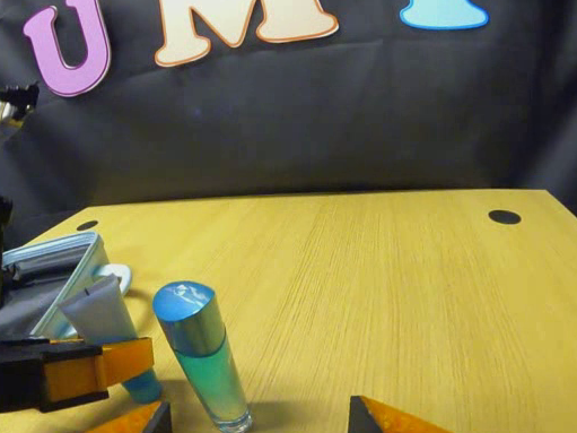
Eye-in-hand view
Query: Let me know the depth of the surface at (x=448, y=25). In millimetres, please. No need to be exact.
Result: Roughly 558 mm.
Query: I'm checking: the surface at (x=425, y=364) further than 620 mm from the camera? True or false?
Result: False.
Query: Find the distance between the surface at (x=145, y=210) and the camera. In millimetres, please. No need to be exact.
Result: Roughly 809 mm.
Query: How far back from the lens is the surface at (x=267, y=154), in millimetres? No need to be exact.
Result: Roughly 739 mm.
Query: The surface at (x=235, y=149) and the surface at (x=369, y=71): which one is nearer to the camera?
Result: The surface at (x=369, y=71).
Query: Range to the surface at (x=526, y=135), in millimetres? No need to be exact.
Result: Roughly 606 mm.
